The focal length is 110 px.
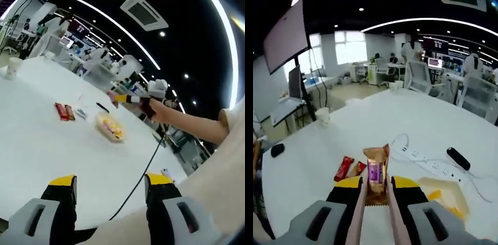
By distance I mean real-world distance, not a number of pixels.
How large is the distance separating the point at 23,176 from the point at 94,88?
103.7 centimetres

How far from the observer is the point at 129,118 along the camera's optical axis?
1175 millimetres

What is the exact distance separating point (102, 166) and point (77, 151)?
10.2cm

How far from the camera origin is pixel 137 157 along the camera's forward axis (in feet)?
1.960

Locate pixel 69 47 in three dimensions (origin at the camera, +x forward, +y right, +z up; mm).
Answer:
(2050, -1280, 1951)

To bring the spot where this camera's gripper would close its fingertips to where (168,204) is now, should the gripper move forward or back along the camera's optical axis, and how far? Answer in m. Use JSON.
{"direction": "back", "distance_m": 0.069}

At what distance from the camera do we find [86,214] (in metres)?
0.173

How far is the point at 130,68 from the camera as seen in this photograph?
16.663 ft

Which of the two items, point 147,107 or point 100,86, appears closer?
point 147,107

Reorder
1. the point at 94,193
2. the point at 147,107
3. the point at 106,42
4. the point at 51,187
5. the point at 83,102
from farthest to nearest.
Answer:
the point at 106,42 > the point at 83,102 > the point at 147,107 > the point at 94,193 > the point at 51,187

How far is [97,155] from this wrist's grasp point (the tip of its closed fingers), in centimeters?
26.4

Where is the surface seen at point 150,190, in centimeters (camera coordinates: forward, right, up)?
(7.6, 2.5, -5.6)

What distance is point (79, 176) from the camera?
247mm

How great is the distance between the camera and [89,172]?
0.938 feet

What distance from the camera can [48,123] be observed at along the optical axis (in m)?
0.293

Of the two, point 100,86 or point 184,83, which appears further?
point 184,83

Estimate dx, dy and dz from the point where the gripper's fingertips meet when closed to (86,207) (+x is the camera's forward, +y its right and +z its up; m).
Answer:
(0.068, -0.059, -0.149)

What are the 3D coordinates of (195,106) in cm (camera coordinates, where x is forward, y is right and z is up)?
(426.6, 351.8, 76.4)

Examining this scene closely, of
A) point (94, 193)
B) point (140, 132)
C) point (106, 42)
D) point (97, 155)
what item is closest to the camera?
point (94, 193)

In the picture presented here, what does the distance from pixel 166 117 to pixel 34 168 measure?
0.427m

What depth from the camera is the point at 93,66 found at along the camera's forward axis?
1.550 metres

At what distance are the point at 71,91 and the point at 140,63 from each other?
217.75 inches

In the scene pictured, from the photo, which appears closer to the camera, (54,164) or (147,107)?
(54,164)

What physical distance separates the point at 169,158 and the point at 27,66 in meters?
1.672

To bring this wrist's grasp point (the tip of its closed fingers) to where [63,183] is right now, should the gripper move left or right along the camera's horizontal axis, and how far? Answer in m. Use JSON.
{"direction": "left", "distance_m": 0.036}

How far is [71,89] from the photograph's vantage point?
62.2 cm

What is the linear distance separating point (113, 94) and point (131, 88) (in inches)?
158.73
